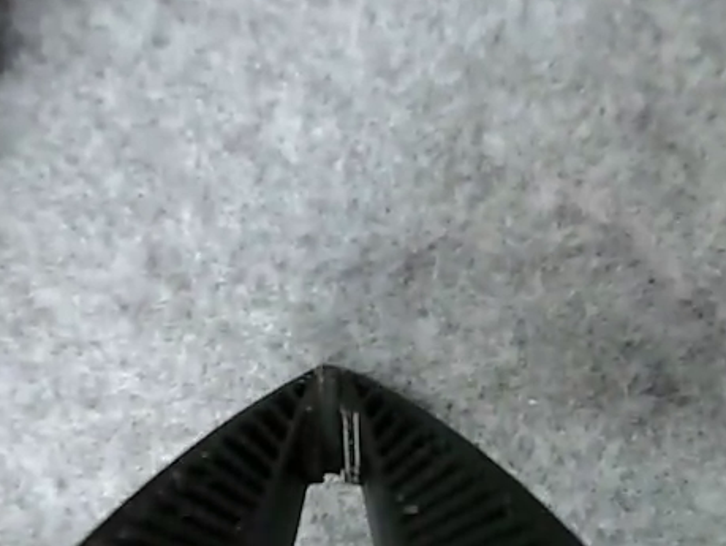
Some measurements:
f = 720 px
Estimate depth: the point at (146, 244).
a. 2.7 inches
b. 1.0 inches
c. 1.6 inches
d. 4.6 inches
d
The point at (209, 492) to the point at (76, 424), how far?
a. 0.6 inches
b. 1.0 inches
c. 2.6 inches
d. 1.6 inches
d
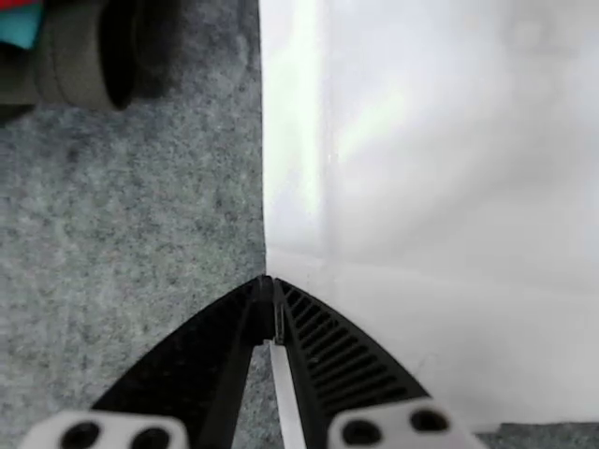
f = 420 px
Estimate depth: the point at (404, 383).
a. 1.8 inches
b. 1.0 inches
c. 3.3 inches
c
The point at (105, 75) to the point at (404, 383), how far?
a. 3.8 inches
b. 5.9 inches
a
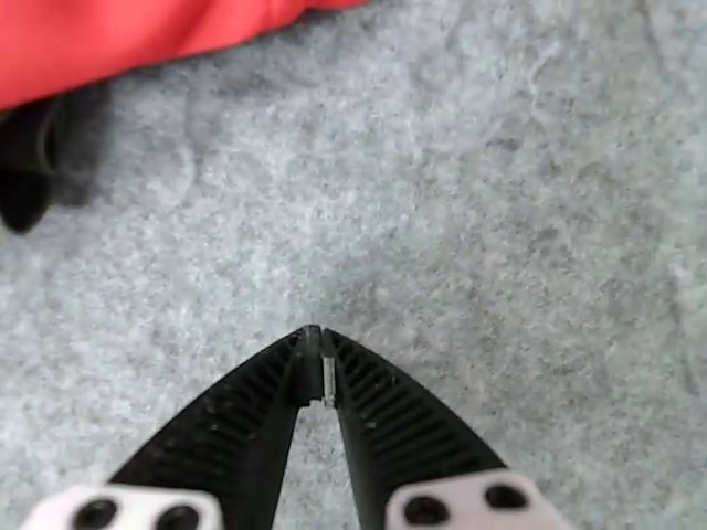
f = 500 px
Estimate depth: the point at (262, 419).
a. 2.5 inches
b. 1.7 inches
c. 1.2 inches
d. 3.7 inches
d
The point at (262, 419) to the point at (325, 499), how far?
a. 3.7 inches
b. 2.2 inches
b
